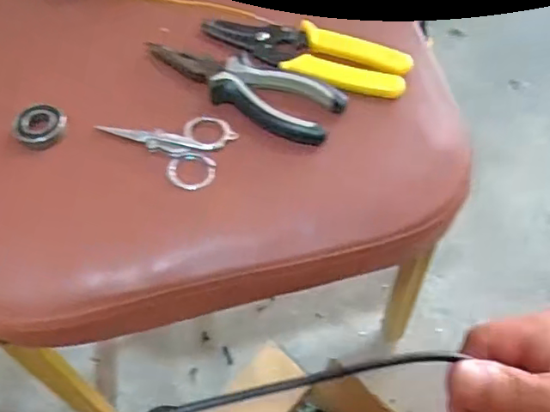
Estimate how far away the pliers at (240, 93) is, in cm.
40.5
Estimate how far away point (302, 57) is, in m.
0.417
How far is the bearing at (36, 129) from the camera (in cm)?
38.9
